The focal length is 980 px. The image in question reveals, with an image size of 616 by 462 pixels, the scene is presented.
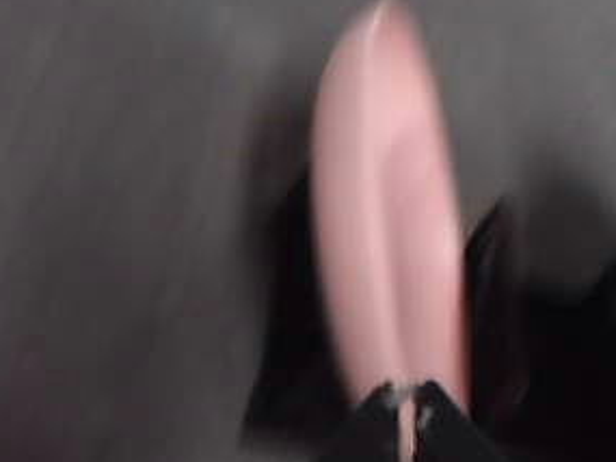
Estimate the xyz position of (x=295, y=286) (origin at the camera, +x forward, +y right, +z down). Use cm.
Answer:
(44.0, -0.6, 2.4)

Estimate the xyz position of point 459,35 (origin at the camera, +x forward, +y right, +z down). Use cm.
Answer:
(63.9, 10.0, -13.0)

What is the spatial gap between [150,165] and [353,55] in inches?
6.17

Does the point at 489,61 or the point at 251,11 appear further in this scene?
the point at 489,61

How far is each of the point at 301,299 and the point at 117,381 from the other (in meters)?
0.082

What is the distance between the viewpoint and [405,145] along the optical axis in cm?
47.1

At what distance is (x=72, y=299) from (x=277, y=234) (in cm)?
10.2

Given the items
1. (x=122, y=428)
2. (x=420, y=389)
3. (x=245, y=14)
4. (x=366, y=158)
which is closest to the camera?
(x=420, y=389)

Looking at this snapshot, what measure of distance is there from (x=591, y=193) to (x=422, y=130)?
18.0cm

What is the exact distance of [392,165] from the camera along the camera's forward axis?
45.8cm

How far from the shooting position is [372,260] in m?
0.312

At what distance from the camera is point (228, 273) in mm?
465

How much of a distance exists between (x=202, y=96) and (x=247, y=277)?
0.108 m

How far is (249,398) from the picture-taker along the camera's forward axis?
433 millimetres

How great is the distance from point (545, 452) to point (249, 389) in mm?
146

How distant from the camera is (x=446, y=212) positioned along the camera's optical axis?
1.602 feet

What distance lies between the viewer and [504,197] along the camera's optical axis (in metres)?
0.570

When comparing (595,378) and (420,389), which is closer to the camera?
(420,389)

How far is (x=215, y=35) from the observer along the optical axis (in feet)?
1.787

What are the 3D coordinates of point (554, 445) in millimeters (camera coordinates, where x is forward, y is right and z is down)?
(470, 119, 104)

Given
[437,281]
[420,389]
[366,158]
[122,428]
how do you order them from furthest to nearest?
[437,281], [122,428], [366,158], [420,389]

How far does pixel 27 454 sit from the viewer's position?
0.386 meters

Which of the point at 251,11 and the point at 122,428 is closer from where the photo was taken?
the point at 122,428
